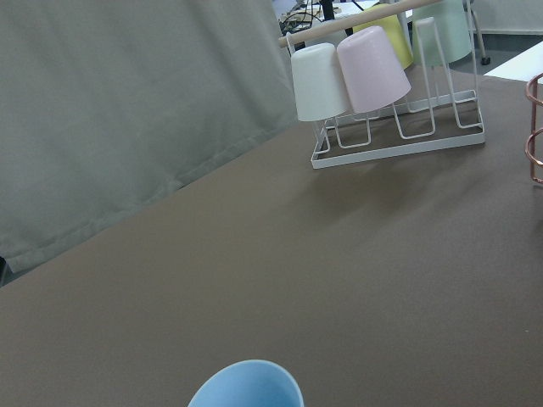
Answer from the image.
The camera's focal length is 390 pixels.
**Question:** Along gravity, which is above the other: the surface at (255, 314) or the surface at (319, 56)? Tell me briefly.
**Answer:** The surface at (319, 56) is higher.

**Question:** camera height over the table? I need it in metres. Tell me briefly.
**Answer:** The camera is at 0.289 metres.

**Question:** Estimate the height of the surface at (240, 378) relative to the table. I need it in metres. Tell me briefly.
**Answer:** It's 0.056 metres up.

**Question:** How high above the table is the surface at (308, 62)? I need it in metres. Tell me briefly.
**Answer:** It's 0.152 metres up.

